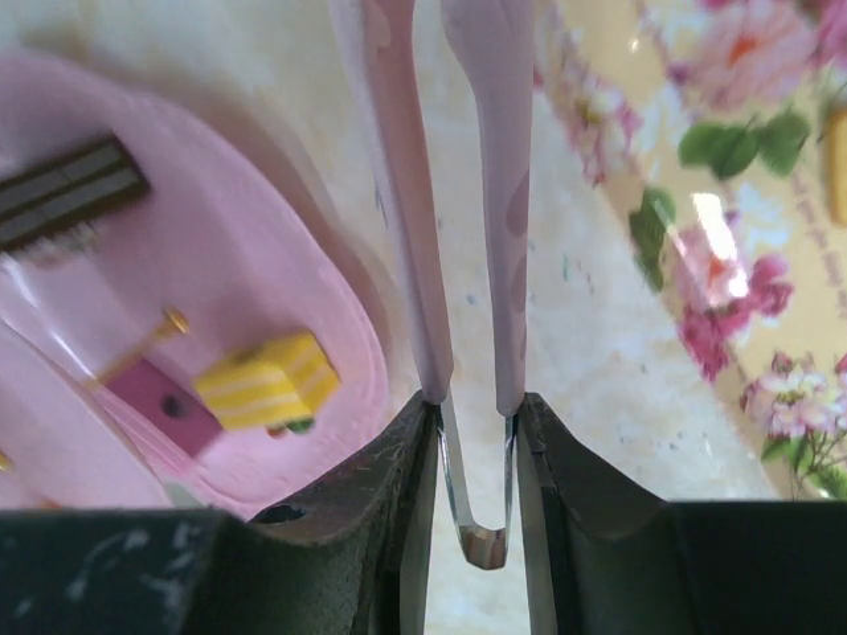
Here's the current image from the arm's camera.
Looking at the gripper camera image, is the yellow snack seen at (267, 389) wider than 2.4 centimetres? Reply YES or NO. YES
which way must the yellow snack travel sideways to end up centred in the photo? Right
